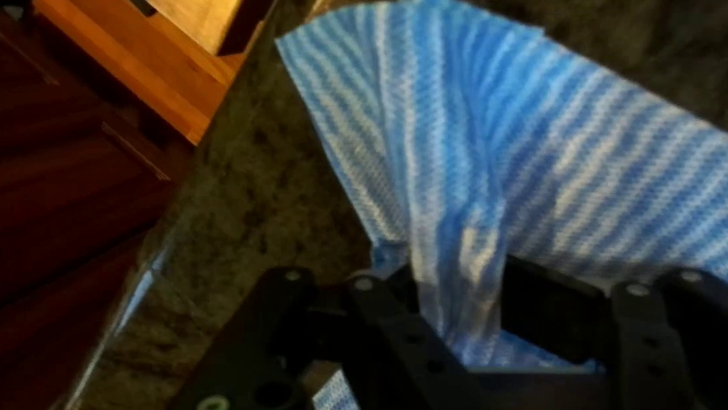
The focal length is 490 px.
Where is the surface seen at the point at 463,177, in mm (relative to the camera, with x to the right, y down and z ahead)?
(27, -7, 132)

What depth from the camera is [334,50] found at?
0.143 metres

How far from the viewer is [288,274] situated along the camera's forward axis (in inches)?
5.02

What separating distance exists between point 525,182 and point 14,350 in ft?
2.792

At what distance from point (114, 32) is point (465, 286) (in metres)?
1.489

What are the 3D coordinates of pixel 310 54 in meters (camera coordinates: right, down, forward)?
(-0.016, -0.045, 0.145)

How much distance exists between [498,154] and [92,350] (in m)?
0.228

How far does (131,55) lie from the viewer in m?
1.358

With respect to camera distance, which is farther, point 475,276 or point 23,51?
point 23,51

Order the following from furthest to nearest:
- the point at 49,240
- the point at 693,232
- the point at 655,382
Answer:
the point at 49,240, the point at 693,232, the point at 655,382

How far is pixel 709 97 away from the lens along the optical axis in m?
0.123

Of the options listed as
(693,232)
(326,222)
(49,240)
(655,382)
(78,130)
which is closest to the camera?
(655,382)

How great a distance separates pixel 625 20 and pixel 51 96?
1385mm

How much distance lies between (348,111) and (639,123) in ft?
0.256

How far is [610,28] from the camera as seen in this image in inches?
4.90

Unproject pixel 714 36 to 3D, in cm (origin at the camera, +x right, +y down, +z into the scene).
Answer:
(8.5, -4.1, 11.9)

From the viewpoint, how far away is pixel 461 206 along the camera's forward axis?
0.435ft

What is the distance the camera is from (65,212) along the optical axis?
0.964m

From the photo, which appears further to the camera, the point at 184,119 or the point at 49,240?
the point at 184,119

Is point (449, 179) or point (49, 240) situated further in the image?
point (49, 240)

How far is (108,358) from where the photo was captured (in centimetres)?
24.1

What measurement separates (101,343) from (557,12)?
24.5cm

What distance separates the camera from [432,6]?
5.12 inches
